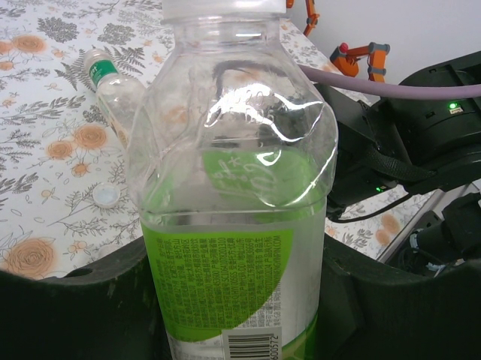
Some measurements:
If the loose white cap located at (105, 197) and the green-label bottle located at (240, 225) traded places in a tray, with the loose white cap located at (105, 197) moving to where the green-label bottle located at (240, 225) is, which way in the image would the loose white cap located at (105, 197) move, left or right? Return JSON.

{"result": "right"}

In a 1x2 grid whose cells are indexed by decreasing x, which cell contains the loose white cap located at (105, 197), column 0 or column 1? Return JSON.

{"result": "column 1"}

